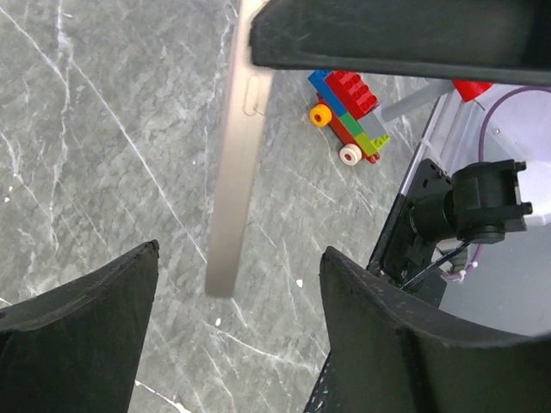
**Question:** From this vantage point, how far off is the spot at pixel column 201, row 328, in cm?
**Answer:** approximately 36.8 cm

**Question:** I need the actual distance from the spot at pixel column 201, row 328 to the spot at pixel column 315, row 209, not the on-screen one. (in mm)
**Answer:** approximately 197 mm

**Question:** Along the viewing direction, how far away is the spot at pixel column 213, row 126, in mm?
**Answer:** approximately 428 mm

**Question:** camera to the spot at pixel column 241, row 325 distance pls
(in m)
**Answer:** approximately 0.388 m

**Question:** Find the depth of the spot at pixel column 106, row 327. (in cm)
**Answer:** approximately 9.3 cm

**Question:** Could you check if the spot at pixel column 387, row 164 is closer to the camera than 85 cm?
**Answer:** yes

